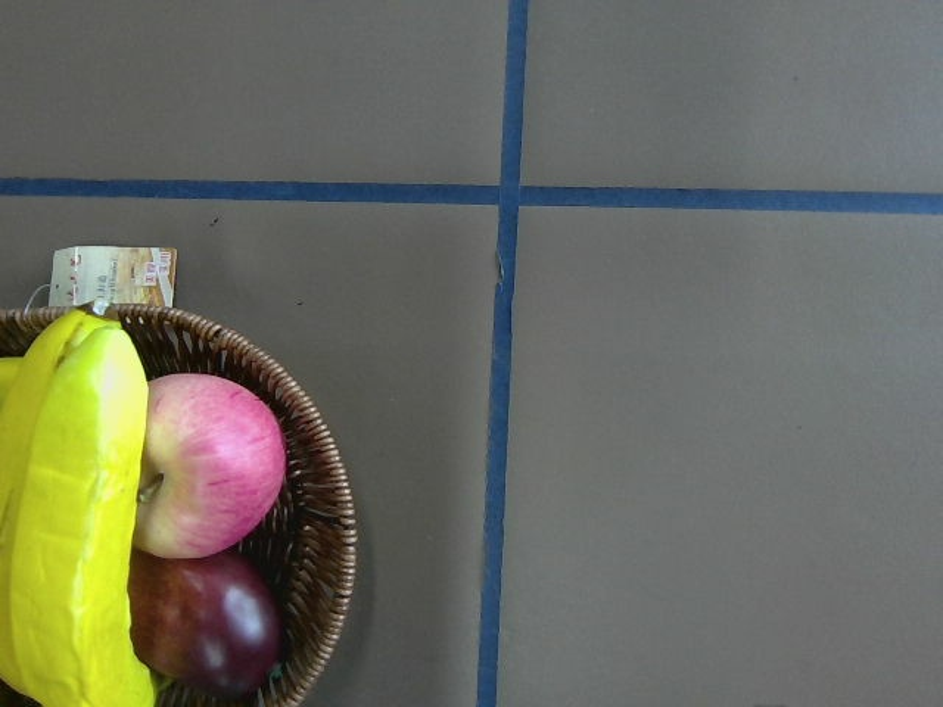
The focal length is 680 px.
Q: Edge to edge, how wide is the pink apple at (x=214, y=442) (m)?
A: 0.059
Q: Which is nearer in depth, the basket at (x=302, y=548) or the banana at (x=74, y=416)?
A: banana
